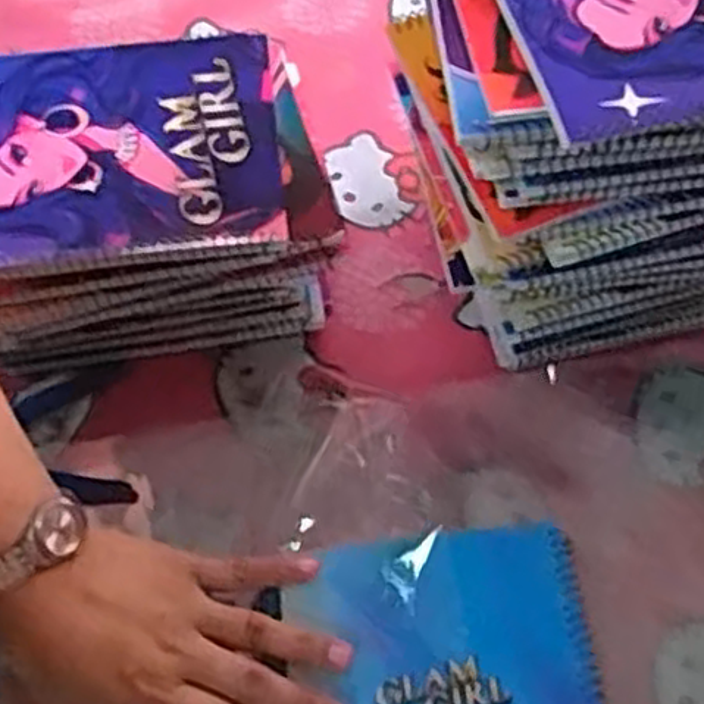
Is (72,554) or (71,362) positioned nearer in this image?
(72,554)

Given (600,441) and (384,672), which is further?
(600,441)

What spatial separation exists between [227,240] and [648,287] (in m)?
0.235

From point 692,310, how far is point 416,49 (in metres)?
0.235

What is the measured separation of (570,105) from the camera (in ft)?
1.366

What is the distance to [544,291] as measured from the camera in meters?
0.515

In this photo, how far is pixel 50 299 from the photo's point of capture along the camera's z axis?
0.528 m

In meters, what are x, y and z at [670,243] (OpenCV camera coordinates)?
(0.166, -0.057, 0.499)

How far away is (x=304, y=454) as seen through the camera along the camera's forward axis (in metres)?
0.605

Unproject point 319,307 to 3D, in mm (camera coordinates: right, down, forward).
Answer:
(-20, -29, 627)

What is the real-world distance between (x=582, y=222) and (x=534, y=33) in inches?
3.87

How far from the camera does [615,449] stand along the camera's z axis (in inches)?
23.65

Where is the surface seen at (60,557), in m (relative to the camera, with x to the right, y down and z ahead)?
(-0.133, 0.093, 0.464)

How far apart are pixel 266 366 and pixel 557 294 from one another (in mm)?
197

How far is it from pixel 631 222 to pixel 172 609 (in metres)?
0.292

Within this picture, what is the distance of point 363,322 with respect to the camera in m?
0.636

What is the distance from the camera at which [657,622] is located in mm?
557

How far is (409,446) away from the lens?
0.606 metres

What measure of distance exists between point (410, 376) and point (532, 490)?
102mm

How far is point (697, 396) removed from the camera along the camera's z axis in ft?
2.004
